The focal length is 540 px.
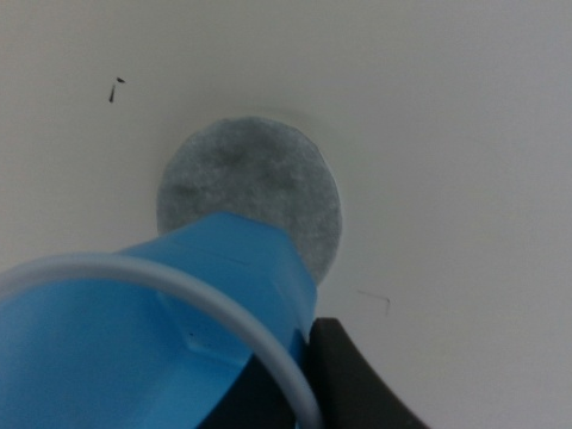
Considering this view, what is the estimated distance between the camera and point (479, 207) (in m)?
0.235

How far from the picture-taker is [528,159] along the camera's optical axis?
0.228 metres

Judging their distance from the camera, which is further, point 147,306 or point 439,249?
point 439,249

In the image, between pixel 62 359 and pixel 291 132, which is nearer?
pixel 62 359

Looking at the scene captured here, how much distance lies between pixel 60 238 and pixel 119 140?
58mm

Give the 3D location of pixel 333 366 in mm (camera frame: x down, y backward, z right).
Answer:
(27, -96, 8)

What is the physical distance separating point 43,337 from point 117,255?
0.347ft

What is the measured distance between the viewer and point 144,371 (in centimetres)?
14.9

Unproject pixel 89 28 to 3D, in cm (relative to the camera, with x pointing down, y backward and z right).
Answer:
(-8.9, -25.7, -9.4)

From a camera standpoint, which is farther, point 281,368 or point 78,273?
point 78,273

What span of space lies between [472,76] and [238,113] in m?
0.099

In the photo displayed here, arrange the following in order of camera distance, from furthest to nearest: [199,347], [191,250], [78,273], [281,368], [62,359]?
[78,273] → [191,250] → [199,347] → [62,359] → [281,368]

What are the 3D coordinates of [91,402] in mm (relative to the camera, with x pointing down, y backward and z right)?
(48, -136, -49)

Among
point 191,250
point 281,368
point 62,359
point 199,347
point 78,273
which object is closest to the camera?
point 281,368

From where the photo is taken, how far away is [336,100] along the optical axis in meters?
0.231

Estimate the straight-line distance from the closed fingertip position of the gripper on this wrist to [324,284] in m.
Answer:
0.123

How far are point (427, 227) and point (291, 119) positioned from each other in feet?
0.246

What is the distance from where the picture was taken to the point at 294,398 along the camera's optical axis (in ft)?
0.306

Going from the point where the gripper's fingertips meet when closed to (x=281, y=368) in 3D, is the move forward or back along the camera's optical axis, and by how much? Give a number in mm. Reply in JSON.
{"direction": "back", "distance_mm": 24}

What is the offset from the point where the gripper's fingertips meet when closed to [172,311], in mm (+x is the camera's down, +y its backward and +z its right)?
(-2, -43, -38)

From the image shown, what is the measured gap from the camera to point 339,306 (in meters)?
0.242

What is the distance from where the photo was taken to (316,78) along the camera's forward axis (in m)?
0.233

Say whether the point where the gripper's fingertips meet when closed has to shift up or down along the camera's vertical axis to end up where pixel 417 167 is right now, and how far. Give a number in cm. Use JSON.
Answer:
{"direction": "up", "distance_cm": 5.1}

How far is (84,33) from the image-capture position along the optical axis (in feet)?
0.844

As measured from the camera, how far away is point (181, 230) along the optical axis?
0.241 meters

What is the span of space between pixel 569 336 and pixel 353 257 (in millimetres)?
94

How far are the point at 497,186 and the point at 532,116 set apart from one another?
0.103 feet
